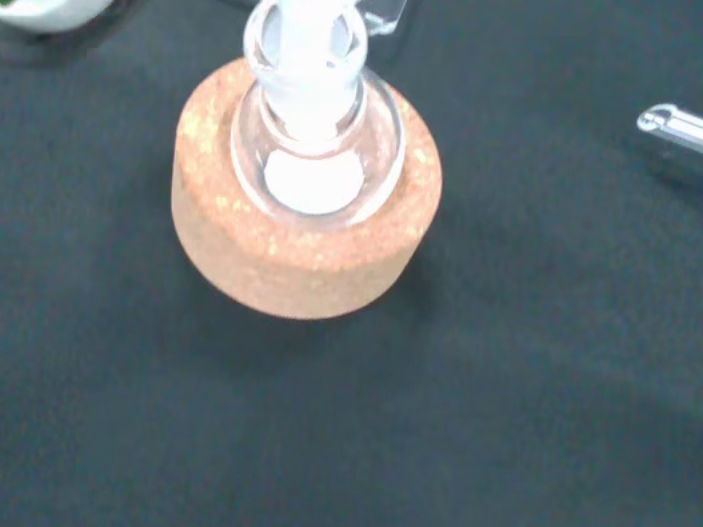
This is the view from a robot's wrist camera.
Operator: Estimate how far from the lens the flask seen at <310, 123> is. Use cm. A rough figure will do.
Robot: 22 centimeters
Operator: What is the depth value of pixel <126, 270>? Use cm. A rough figure will do.
Robot: 24 centimeters
Operator: At what distance from the camera does pixel <159, 283> appear? Use cm. A rough figure will do.
Robot: 24 centimeters
Operator: distance the flask seen at <310, 123> and pixel <644, 383>
Use cm. A rough figure will do.
Robot: 14 centimeters
